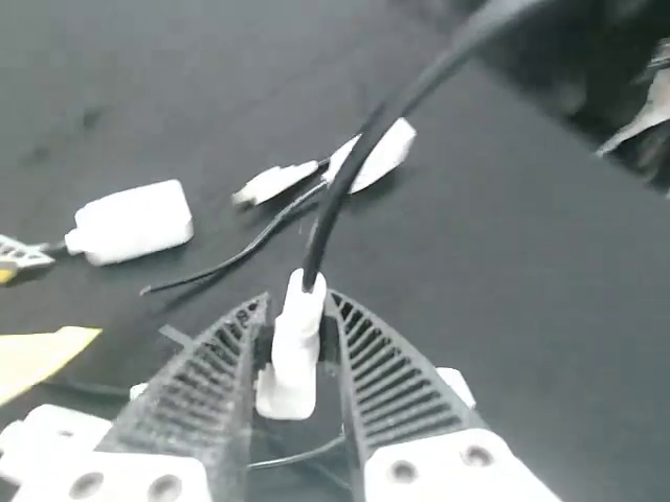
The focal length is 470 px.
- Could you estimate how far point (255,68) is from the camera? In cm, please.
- Its depth is about 36.0 cm.
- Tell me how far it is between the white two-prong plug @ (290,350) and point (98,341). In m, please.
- Roughly 0.154 m in a straight line.
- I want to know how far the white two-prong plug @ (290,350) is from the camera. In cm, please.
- It's about 11.9 cm away.
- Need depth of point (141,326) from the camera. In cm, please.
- 24.0 cm, roughly.
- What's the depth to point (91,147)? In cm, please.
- About 29.3 cm from the camera.
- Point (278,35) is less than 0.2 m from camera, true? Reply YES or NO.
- NO
